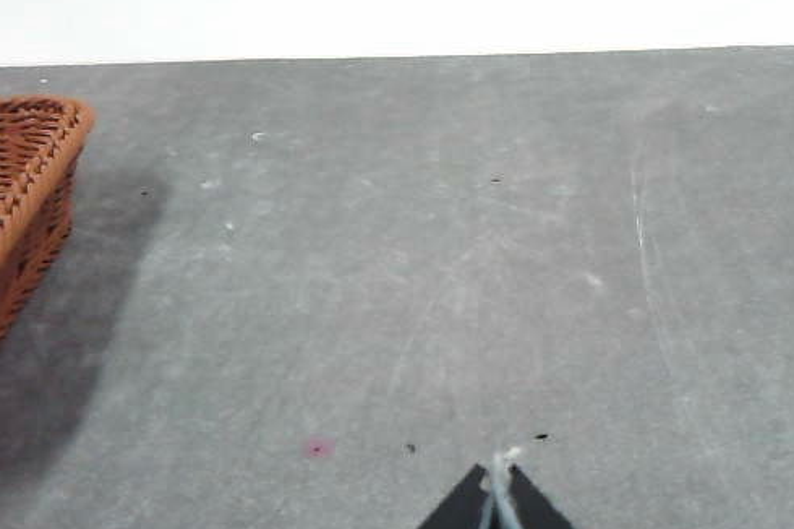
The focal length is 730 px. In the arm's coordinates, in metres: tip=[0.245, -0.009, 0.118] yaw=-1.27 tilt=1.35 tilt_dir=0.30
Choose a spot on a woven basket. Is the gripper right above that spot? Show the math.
Woven basket: at (17, 189)
Spot straight below the gripper: below the picture
Error right in the picture: about -0.220 m
Error up in the picture: about 0.214 m
Picture right, in the arm's axes = (cos(yaw), sin(yaw)) = (cos(-1.27), sin(-1.27)) = (0.296, -0.955)
Picture up, in the arm's axes = (-sin(yaw), cos(yaw)) = (0.955, 0.296)
Move = error right * picture right + error up * picture up = -0.220 * (0.296, -0.955) + 0.214 * (0.955, 0.296) = (0.139, 0.273) m
Target = tip + move = (0.245, -0.009) + (0.139, 0.273) = (0.384, 0.264) m
Length of the move = sqrt(0.139^2 + 0.273^2) = 0.306 m
Lined up (within 0.02 m)? 0.306 >= 0.02, so no
